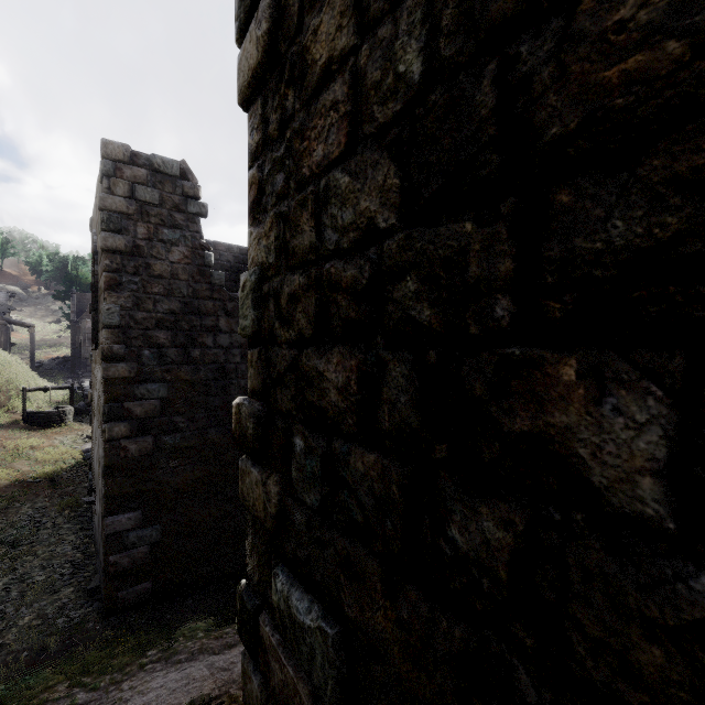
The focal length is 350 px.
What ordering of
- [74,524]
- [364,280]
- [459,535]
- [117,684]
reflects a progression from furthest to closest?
[74,524] > [117,684] > [364,280] > [459,535]

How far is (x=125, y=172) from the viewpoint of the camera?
7.92m

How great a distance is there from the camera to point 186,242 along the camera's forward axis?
876 cm

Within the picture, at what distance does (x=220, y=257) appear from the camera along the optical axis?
14773 millimetres

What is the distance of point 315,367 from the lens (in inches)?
68.7

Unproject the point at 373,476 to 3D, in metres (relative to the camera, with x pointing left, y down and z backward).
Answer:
(-0.08, 0.49, -1.39)

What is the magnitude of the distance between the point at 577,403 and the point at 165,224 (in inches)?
381

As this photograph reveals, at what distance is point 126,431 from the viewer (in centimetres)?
791

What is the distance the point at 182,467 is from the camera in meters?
8.70

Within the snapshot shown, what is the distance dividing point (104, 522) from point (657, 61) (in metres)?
10.3

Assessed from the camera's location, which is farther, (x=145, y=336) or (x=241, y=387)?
(x=241, y=387)

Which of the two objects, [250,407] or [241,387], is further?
[241,387]

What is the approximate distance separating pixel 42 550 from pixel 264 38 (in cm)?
1383

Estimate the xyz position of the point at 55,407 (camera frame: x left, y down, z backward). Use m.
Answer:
(18.23, 3.35, -21.64)

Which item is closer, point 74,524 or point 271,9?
point 271,9

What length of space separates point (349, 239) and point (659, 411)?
119 cm

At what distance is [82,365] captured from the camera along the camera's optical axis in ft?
112

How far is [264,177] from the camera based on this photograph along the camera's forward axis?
2.23 metres

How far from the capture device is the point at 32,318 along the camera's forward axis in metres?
72.0

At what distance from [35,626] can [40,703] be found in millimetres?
2142

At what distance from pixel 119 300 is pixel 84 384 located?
76.5 ft

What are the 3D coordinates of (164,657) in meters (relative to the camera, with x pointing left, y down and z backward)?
(3.52, 5.70, -6.60)

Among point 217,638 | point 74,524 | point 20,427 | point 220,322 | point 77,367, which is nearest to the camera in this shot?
point 217,638
